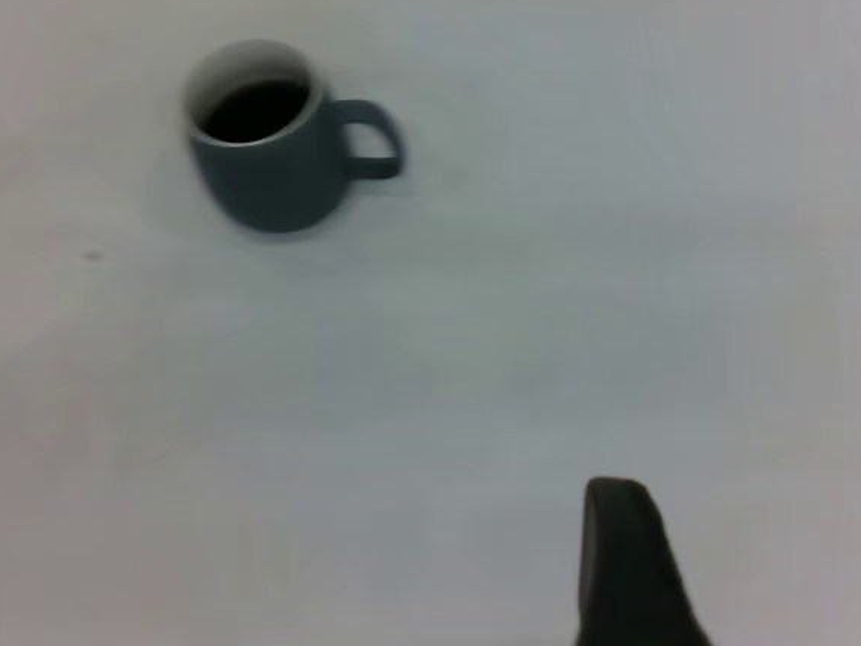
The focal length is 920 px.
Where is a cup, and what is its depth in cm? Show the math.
Position in the image: (269, 159)
Endpoints: (233, 44), (333, 209)
Apparent span = sqrt((333 - 233)**2 + (209 - 44)**2) = 193 px
True span ~ 11.6 cm
Distance = focal length * true span / apparent span = 920 * 11.6 / 193 = 55.3 cm
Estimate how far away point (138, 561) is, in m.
0.479
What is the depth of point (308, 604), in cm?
46.3
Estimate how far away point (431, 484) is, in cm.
49.0
